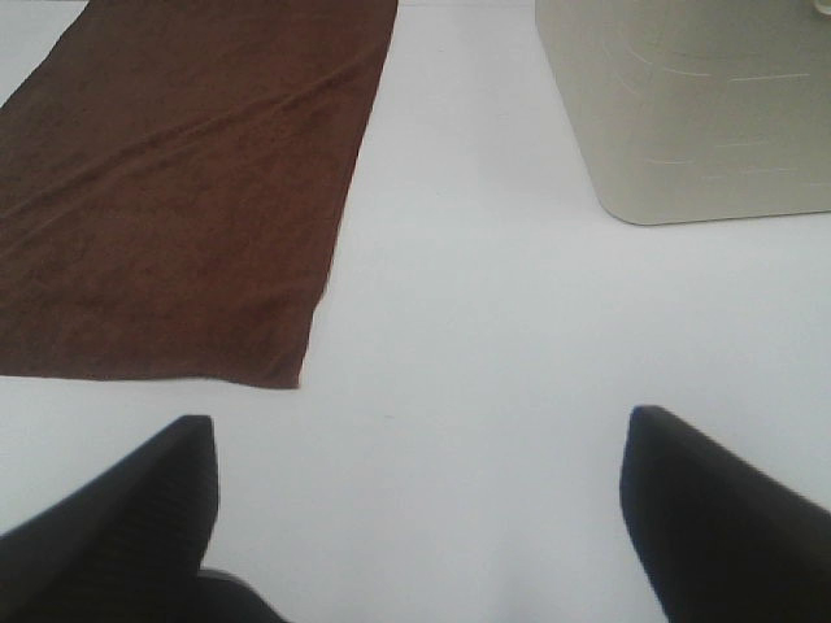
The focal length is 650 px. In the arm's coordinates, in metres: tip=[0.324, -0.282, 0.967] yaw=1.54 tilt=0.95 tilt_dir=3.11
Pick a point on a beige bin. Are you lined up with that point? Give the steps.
Beige bin: at (688, 104)
Spot straight below the gripper: below the picture
Error right in the picture ≈ 0.158 m
Error up in the picture ≈ 0.248 m
Picture right, in the arm's axes = (cos(yaw), sin(yaw)) = (cos(1.54), sin(1.54)) = (0.031, 1.000)
Picture up, in the arm's axes = (-sin(yaw), cos(yaw)) = (-1.000, 0.031)
Move = error right × picture right + error up × picture up = 0.158 × (0.031, 1.000) + 0.248 × (-1.000, 0.031) = (-0.243, 0.166) m
Target = tip + move = (0.324, -0.282) + (-0.243, 0.166) = (0.081, -0.116) m
Length of the move = √((-0.243)² + 0.166²) = 0.294 m
Lined up (within 0.02 m)? 0.294 ≥ 0.02, so no
